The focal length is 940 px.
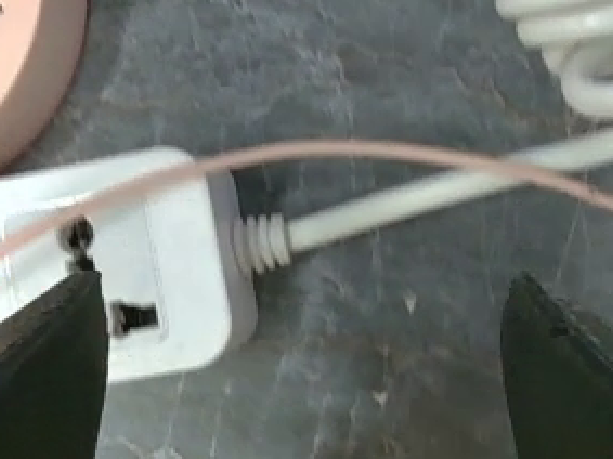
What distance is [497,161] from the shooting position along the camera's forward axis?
0.677 feet

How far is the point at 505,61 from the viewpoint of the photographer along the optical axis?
227 millimetres

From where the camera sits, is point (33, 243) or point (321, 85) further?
point (321, 85)

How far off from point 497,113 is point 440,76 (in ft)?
0.054

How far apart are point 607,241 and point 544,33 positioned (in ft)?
0.184

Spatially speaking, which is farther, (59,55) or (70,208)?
(59,55)

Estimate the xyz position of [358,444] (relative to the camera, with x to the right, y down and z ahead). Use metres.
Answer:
(0.013, 0.052, 0.229)

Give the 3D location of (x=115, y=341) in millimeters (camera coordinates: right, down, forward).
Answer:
(-41, 24, 204)

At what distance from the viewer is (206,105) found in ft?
0.770

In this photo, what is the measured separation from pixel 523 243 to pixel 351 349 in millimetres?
49

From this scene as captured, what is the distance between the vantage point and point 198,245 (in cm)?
20.2

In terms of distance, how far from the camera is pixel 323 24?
0.232 m

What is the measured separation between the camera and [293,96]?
23.3cm

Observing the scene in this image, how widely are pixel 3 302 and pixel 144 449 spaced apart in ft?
0.177

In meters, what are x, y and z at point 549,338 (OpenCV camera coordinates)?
(0.030, 0.014, 0.118)

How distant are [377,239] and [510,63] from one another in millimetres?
54

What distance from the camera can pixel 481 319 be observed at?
0.227 m

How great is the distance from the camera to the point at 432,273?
228mm

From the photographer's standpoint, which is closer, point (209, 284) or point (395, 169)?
point (209, 284)

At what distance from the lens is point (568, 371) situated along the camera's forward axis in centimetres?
11.1

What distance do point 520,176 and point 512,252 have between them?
0.027m
